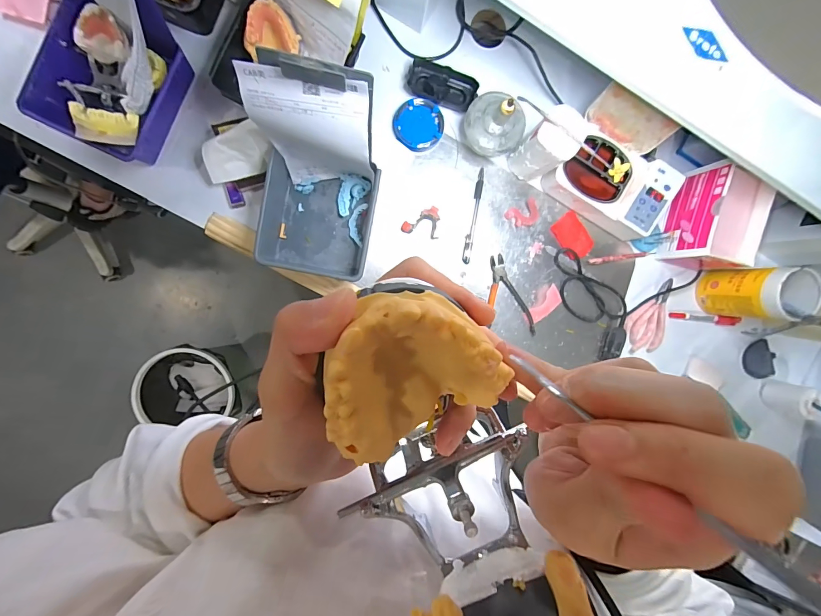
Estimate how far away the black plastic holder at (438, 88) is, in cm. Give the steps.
Opposite edges: (407, 71), (475, 98)
Physical span ≈ 11.6 cm
Span in pixels = √((475 - 407)² + (98 - 71)²) = 73 px
Focal length ≈ 360 px
Distance from the camera = focal length × physical span / span in pixels = 360 × 11.6 / 73 = 57.2 cm
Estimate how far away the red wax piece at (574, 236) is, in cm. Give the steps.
Opposite edges: (560, 217), (585, 256)
Physical span ≈ 8.2 cm
Span in pixels = √((585 - 560)² + (256 - 217)²) = 46 px
Distance from the camera = focal length × physical span / span in pixels = 360 × 8.2 / 46 = 64.2 cm
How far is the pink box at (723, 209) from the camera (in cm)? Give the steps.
Opposite edges: (730, 162), (696, 269)
Physical span ≈ 18.5 cm
Span in pixels = √((730 - 696)² + (269 - 162)²) = 112 px
Distance from the camera = focal length × physical span / span in pixels = 360 × 18.5 / 112 = 59.5 cm
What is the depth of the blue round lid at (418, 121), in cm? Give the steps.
Opposite edges: (418, 97), (418, 152)
Physical span ≈ 8.9 cm
Span in pixels = 152 - 97 = 55 px
Distance from the camera = focal length × physical span / span in pixels = 360 × 8.9 / 55 = 58.3 cm
